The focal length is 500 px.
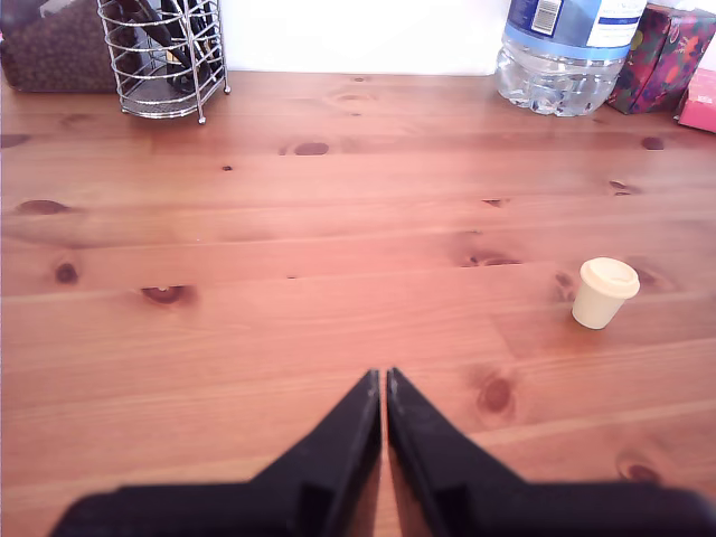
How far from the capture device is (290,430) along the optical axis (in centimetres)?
27.5

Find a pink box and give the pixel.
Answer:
(702, 101)

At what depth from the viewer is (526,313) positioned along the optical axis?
36.3cm

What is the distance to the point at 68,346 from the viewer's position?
1.002ft

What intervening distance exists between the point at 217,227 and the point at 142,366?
143 mm

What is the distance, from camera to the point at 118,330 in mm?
318

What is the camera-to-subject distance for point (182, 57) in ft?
1.674

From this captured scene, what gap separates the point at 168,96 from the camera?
540mm

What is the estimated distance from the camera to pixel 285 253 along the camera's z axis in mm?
391

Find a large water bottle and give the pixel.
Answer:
(565, 50)

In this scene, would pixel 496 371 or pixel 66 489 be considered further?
pixel 496 371

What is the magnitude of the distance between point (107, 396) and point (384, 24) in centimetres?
57.7

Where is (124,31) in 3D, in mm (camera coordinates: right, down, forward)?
(-230, -235, 493)

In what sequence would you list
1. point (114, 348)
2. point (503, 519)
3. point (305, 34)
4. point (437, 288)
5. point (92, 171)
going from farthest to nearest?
point (305, 34) → point (92, 171) → point (437, 288) → point (114, 348) → point (503, 519)

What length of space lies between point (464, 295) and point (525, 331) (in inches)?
1.94

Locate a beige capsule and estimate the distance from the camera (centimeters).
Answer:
[604, 291], 32.9 centimeters

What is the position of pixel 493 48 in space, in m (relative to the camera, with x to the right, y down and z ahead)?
(0.186, -0.316, 0.715)

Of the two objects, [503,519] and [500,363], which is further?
[500,363]

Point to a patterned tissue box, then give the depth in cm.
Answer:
(670, 57), 63.0 cm

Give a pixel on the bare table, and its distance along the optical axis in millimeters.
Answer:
[281, 314], 341 millimeters

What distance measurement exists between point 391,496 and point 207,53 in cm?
49.9

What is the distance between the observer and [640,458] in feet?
0.925
